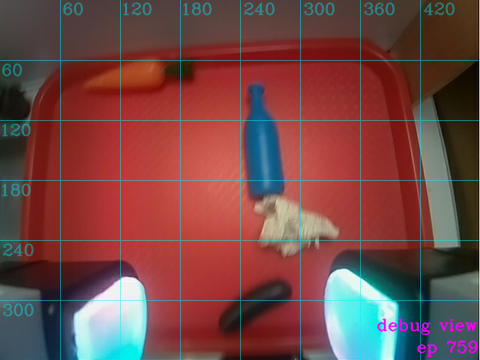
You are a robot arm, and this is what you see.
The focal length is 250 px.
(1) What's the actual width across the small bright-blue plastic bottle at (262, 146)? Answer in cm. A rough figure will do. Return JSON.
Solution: {"answer_cm": 4}
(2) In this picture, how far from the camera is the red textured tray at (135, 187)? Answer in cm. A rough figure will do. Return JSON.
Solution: {"answer_cm": 26}
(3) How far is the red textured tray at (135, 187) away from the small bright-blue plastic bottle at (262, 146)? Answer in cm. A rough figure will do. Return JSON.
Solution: {"answer_cm": 14}
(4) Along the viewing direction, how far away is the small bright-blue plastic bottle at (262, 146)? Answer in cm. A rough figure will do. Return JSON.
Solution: {"answer_cm": 24}
